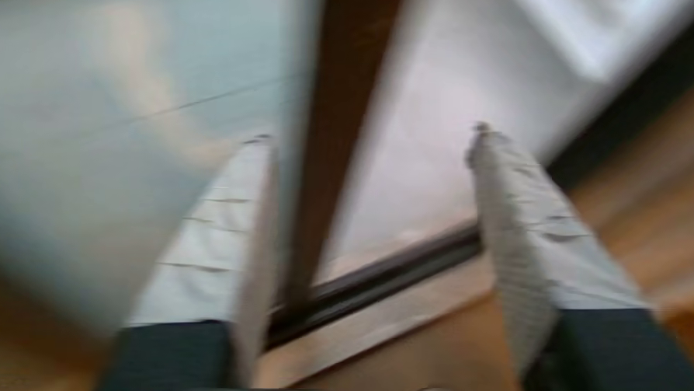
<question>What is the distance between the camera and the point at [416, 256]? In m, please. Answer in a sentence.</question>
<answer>By my estimate, the point at [416, 256] is 1.32 meters from the camera.</answer>
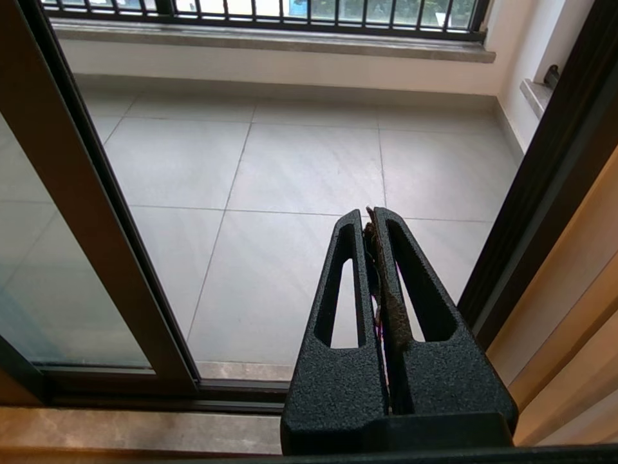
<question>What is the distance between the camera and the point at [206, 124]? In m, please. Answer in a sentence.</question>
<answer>By my estimate, the point at [206, 124] is 1.88 meters from the camera.</answer>
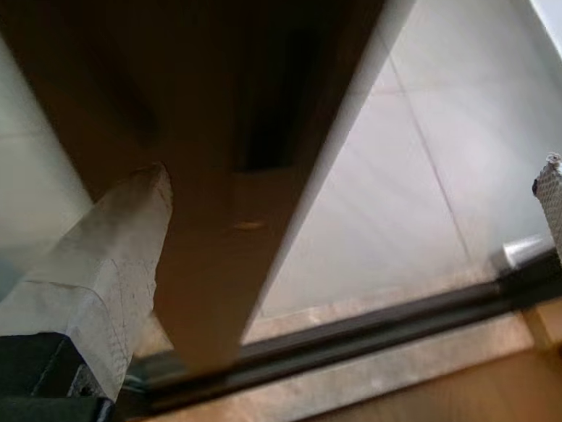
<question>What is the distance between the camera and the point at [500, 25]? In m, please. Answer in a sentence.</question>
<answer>By my estimate, the point at [500, 25] is 1.61 meters from the camera.</answer>
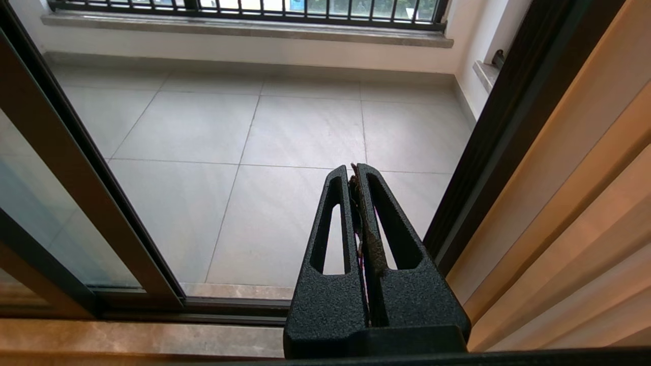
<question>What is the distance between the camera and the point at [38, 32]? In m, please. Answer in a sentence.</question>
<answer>By my estimate, the point at [38, 32] is 1.83 meters from the camera.</answer>
